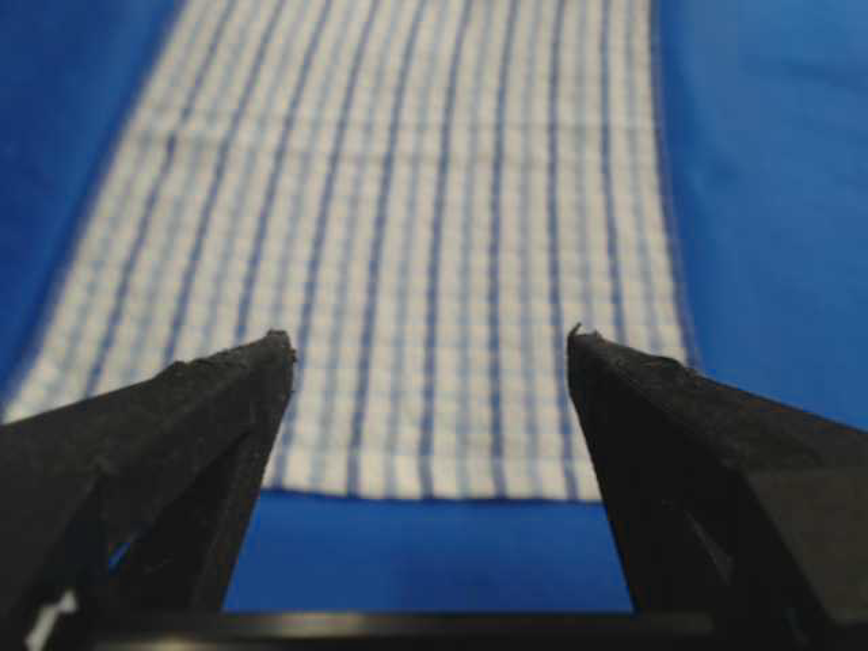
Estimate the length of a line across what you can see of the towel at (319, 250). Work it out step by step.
Real size: about 26.4 cm
Opposite edges: (73, 250), (676, 250)
Size in pixels = 676 - 73 = 603 px
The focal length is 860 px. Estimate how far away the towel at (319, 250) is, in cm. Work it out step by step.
Depth = focal length * real size / size in pixels = 860 * 26.4 / 603 = 37.7 cm
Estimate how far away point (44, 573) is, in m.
0.090
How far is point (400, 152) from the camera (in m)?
0.416
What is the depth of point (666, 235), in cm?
38.7
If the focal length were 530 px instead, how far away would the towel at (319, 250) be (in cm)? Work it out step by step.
Depth = focal length * real size / size in pixels = 530 * 26.4 / 603 = 23.2 cm
